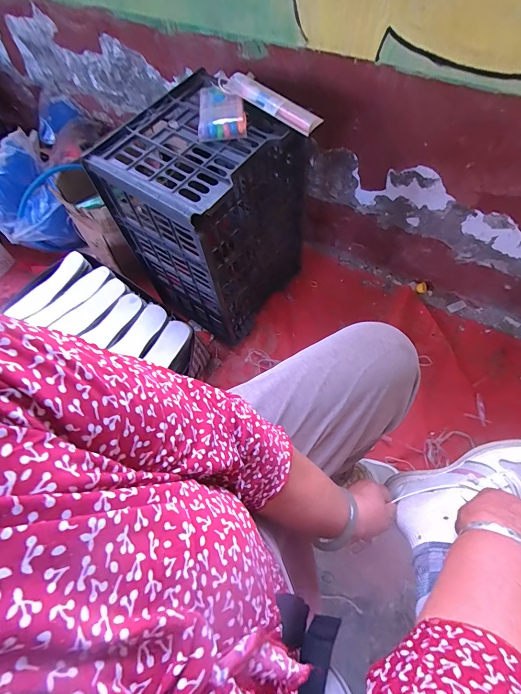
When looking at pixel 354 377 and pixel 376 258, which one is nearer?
pixel 354 377

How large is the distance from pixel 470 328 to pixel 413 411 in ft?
1.013

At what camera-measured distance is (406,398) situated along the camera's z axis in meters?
0.447

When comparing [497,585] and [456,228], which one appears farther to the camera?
[456,228]

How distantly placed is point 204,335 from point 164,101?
545mm

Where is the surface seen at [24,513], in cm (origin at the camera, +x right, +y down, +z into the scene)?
(-8.8, 6.2, 12.6)

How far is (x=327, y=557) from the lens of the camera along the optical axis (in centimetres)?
72.5

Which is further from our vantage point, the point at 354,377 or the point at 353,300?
the point at 353,300

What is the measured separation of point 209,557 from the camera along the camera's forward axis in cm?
18.4

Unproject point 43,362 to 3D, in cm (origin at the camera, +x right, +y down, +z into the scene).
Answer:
(-10.3, 0.7, 16.1)

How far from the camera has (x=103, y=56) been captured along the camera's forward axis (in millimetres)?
928

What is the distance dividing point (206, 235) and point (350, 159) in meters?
0.442

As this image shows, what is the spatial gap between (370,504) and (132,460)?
1.143 feet

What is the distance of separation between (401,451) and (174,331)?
590 millimetres

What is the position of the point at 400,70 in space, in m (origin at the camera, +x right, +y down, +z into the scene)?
(0.248, -0.491, 0.597)

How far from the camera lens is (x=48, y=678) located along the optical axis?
115mm

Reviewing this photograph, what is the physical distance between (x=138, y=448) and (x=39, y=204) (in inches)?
44.98

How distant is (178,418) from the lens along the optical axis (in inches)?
9.18

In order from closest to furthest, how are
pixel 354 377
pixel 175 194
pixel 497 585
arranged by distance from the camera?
pixel 497 585 → pixel 354 377 → pixel 175 194

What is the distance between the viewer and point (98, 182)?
2.128 ft

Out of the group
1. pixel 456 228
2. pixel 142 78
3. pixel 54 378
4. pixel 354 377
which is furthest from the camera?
pixel 142 78

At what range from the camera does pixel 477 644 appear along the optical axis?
217 millimetres

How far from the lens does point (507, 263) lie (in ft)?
2.662
